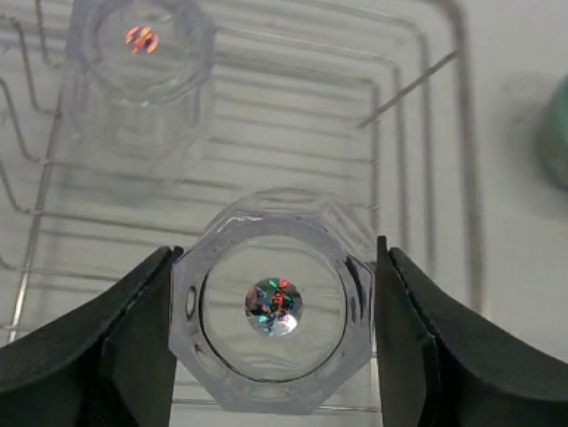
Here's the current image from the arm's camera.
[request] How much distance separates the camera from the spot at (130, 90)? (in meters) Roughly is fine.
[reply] The depth is 0.25 m.
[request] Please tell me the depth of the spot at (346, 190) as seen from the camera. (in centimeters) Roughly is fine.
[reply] Maybe 38 cm.
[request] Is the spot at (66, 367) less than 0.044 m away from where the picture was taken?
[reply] no
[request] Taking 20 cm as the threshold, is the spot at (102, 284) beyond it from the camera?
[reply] yes
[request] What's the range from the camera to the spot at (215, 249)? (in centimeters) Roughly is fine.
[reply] About 15 cm.
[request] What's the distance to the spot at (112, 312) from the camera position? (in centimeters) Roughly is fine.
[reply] About 10 cm from the camera.
